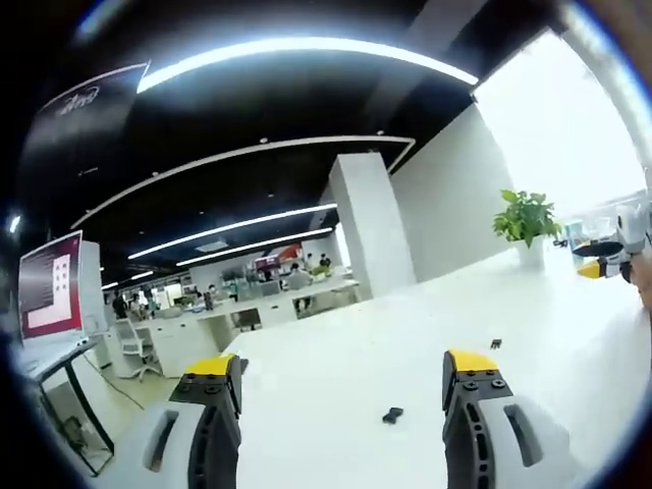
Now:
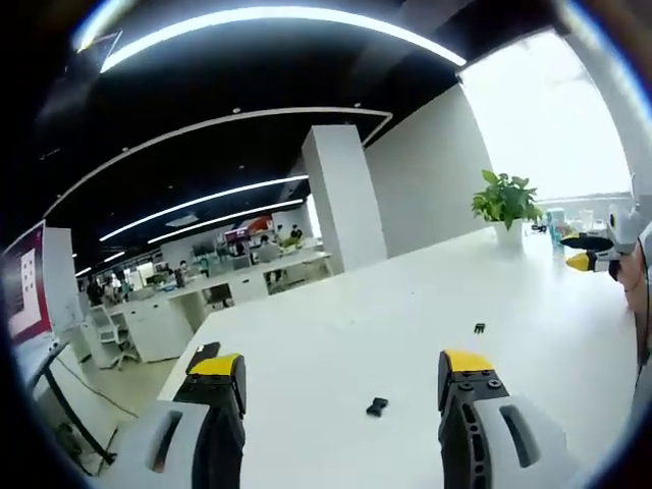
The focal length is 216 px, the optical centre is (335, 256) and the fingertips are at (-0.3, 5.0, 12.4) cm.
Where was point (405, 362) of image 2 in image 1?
[422, 376]
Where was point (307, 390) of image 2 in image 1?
[325, 402]
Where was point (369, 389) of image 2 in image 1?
[384, 400]
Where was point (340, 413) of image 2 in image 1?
[356, 421]
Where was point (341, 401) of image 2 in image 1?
[358, 412]
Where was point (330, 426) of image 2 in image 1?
[344, 433]
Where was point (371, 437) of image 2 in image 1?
[383, 445]
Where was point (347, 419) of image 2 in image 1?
[362, 427]
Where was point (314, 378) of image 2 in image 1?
[333, 391]
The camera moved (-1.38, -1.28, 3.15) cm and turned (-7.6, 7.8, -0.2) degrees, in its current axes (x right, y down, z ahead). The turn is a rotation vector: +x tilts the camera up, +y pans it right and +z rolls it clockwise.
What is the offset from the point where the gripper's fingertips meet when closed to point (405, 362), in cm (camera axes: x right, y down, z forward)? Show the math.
Same point in image 1: (422, 376)
Lens distortion: too large to triangulate
Estimated depth: about 30.5 cm
Right of the camera: about 11.3 cm
Down from the camera: about 17.0 cm
From the fingertips = (right, down, depth) - fingertips = (11.3, 17.0, 30.5) - (-0.3, 5.0, 12.4) = (11.6, 12.0, 18.1) cm
Between the fingers? no
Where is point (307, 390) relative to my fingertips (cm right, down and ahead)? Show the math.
Same point in image 1: (325, 402)
Lens distortion: too large to triangulate
Estimated depth: about 29.1 cm
Right of the camera: about -4.5 cm
Down from the camera: about 21.2 cm
From the fingertips = (right, down, depth) - fingertips = (-4.5, 21.2, 29.1) - (-0.3, 5.0, 12.4) = (-4.2, 16.2, 16.7) cm
Between the fingers? no
